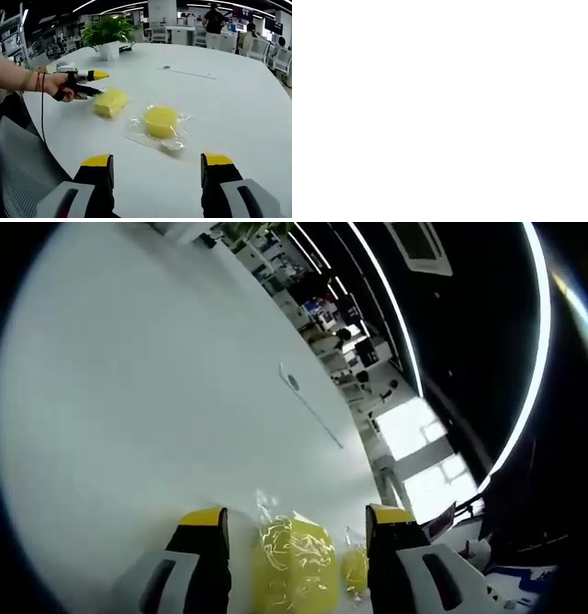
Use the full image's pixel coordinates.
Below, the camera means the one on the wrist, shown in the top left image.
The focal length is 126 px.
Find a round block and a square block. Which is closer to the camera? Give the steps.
Round block: at (161, 122), depth ≈ 28.3 cm
Square block: at (110, 101), depth ≈ 35.3 cm
Depths: 28.3 < 35.3
Answer: round block
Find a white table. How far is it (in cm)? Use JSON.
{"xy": [245, 109], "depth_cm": 34.5}
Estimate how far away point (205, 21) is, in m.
2.307
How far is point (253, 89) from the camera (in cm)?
43.8
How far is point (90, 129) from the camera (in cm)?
31.6
